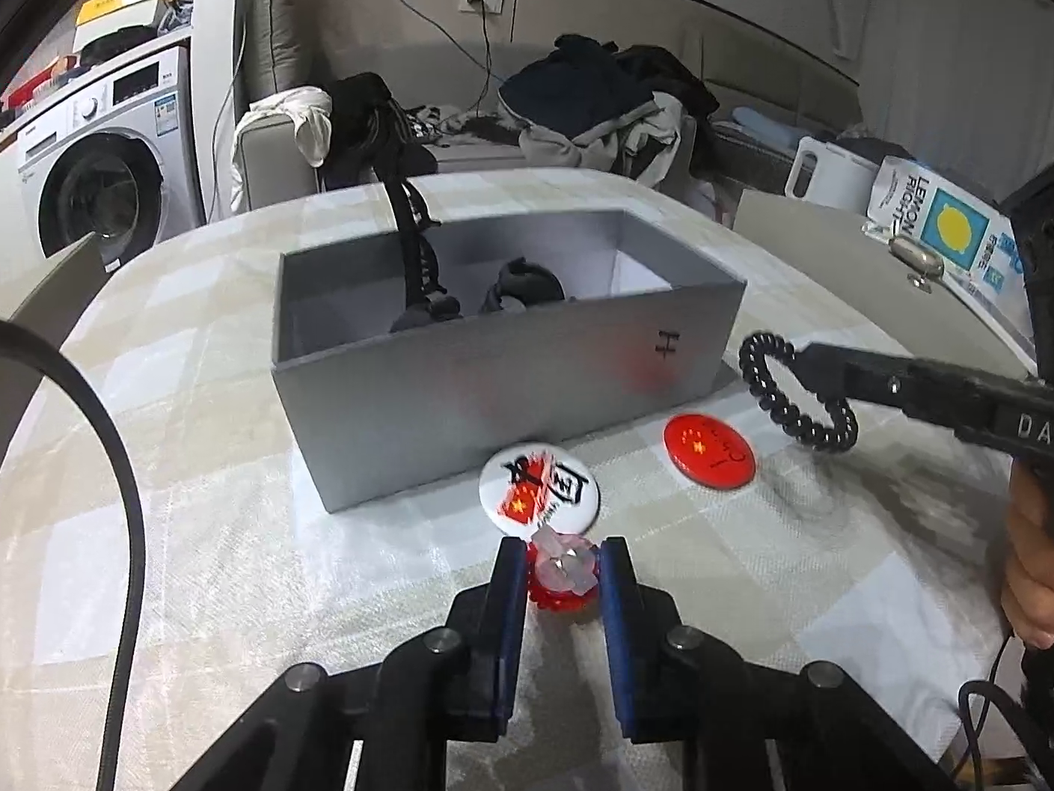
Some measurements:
Which is further off, the grey box at x=384, y=411 or the red tag at x=709, y=452?
a: the grey box
b: the red tag
b: the red tag
How wide do my fingers need to spread to hold the red tag at x=709, y=452?
a: 43 millimeters
b: 26 millimeters
a: 43 millimeters
